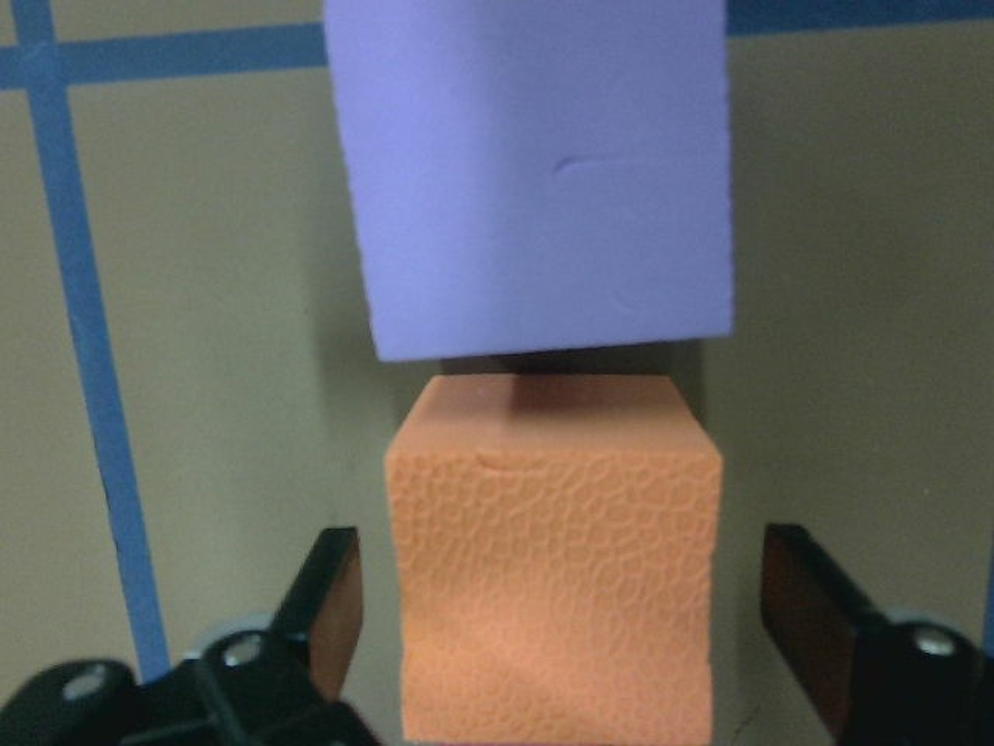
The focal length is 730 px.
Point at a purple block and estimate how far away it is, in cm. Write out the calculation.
Location: (536, 143)
Edge pixels: (349, 181), (728, 164)
Size in the image = sqrt((728 - 349)**2 + (181 - 164)**2) = 379 px
Actual size ~ 6.0 cm
Distance from the camera = focal length * actual size / size in the image = 730 * 6.0 / 379 = 11.6 cm
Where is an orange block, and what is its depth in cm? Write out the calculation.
Location: (553, 498)
Edge pixels: (398, 557), (710, 561)
Size in the image = sqrt((710 - 398)**2 + (561 - 557)**2) = 312 px
Actual size ~ 5.8 cm
Distance from the camera = focal length * actual size / size in the image = 730 * 5.8 / 312 = 13.6 cm
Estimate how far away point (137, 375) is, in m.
0.191
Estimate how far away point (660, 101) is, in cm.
11.2
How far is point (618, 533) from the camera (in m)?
0.133
